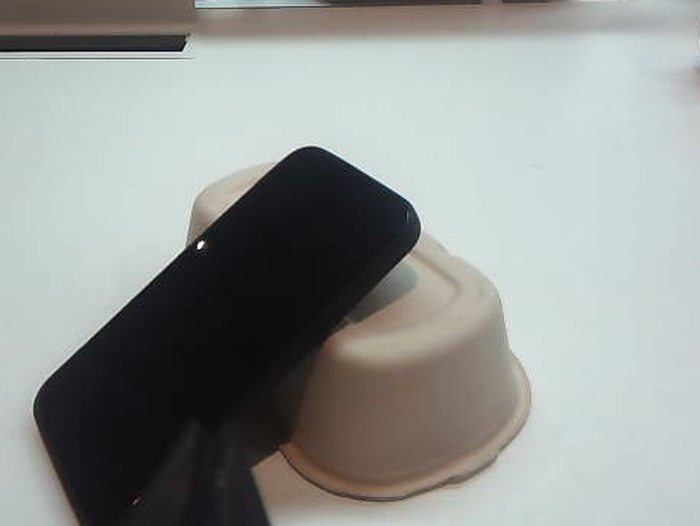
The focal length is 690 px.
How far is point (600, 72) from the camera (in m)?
0.600
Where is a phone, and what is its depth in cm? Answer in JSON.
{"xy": [263, 285], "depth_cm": 26.5}
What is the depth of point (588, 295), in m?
0.350
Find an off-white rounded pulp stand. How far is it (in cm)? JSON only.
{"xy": [409, 402], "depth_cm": 24.9}
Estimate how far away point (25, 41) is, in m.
0.716
